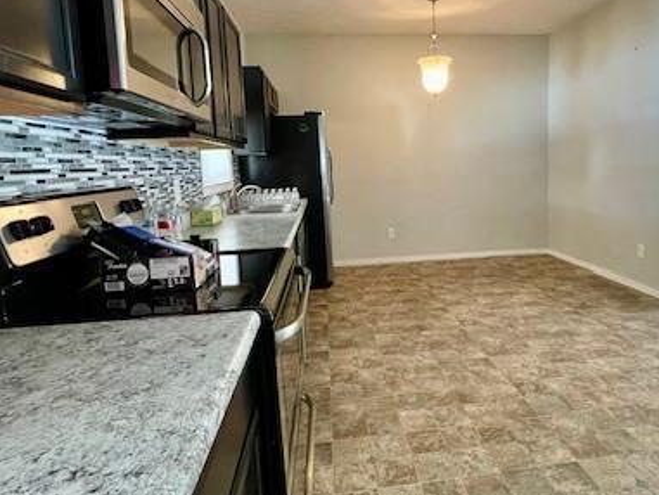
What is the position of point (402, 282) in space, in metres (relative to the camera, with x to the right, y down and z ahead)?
(0.70, 0.31, 4.25)

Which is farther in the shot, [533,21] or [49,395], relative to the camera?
[533,21]

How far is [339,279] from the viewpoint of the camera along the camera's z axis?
4519mm

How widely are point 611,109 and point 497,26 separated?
4.80ft

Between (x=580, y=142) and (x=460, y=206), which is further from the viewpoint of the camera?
(x=460, y=206)

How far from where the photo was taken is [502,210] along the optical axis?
503 cm

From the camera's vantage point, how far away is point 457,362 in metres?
2.58

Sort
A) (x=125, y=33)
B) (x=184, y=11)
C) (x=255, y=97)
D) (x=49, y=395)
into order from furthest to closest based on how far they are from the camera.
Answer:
(x=255, y=97) → (x=184, y=11) → (x=125, y=33) → (x=49, y=395)

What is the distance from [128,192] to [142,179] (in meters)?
0.47

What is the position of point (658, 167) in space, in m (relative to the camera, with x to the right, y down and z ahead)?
(2.55, -0.62, 3.19)

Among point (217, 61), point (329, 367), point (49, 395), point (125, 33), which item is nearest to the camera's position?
point (49, 395)

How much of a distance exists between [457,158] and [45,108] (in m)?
4.46

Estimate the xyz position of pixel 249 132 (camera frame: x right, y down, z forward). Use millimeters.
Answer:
(-592, -910, 3573)

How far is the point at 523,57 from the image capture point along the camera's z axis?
15.4ft

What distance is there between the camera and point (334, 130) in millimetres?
4831

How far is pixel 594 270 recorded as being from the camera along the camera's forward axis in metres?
4.17

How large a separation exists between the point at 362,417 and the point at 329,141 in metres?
3.32

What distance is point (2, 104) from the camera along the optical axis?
0.92m

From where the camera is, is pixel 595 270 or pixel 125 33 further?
pixel 595 270

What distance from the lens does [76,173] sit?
156cm

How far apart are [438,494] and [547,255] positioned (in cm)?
397

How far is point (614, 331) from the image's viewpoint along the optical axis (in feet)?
9.22

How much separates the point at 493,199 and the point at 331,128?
201 cm
